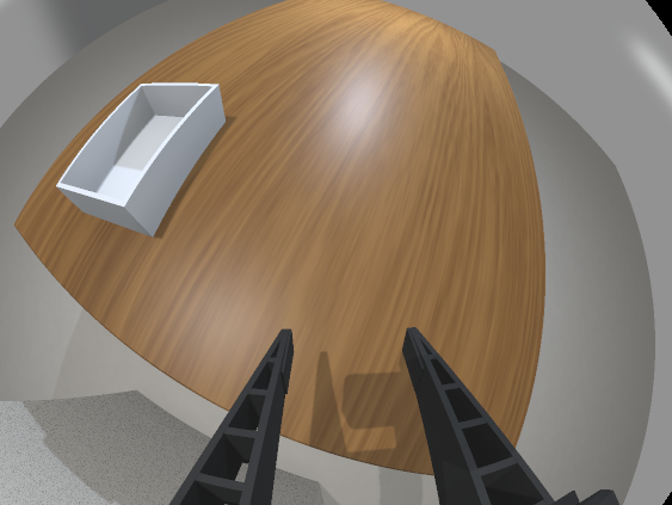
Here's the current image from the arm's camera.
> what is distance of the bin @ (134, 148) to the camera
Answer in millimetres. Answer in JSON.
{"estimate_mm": 229}
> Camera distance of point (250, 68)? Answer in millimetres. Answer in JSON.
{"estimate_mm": 320}
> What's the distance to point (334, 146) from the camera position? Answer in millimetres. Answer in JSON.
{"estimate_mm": 271}
